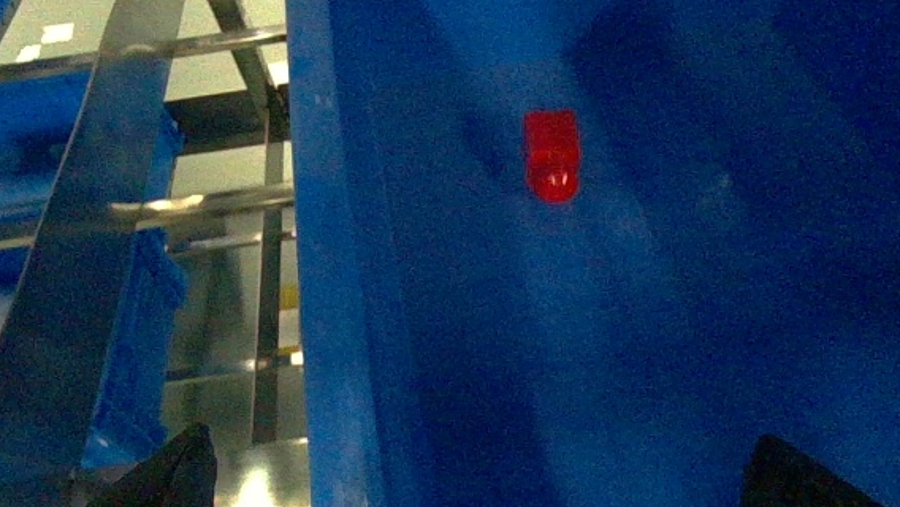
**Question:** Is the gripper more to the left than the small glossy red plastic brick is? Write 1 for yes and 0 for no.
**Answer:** 1

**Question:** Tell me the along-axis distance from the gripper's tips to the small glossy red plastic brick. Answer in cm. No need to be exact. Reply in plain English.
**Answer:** 31 cm in the pointing direction.

